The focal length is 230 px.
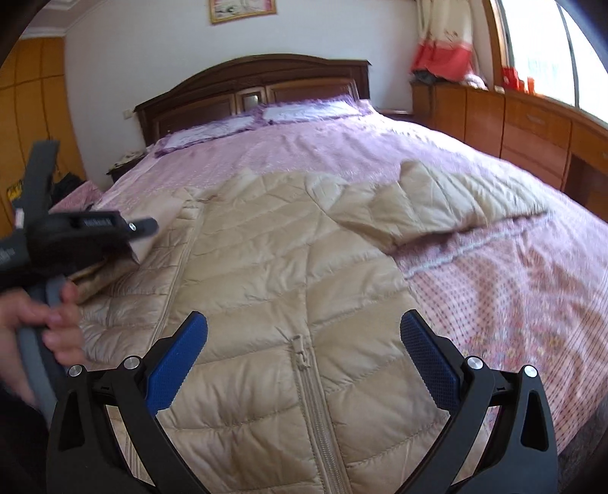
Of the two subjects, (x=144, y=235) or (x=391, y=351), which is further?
(x=144, y=235)

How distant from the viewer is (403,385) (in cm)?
10.7

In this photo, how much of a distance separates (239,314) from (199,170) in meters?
0.64

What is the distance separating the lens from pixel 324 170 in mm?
470

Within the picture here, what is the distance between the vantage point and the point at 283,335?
0.16 meters

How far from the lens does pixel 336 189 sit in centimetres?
31.2

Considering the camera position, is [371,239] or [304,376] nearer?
[304,376]

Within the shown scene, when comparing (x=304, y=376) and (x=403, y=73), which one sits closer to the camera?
(x=304, y=376)

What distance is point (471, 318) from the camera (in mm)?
145

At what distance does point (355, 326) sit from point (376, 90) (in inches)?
92.14

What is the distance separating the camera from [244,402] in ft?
0.39

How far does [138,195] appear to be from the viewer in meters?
0.60

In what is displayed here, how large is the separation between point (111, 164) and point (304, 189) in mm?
2350

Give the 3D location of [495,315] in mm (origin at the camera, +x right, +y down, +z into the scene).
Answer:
(155, 53, 136)

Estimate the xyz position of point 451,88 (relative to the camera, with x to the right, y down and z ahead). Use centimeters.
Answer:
(122.2, -131.9, 129.3)

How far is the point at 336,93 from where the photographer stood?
1.65 metres

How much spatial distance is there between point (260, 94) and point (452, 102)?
1588 mm

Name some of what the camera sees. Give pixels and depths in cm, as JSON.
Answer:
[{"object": "dark wooden headboard", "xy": [258, 84], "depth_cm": 155.9}, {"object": "pink bedspread", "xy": [494, 304], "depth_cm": 14.4}]
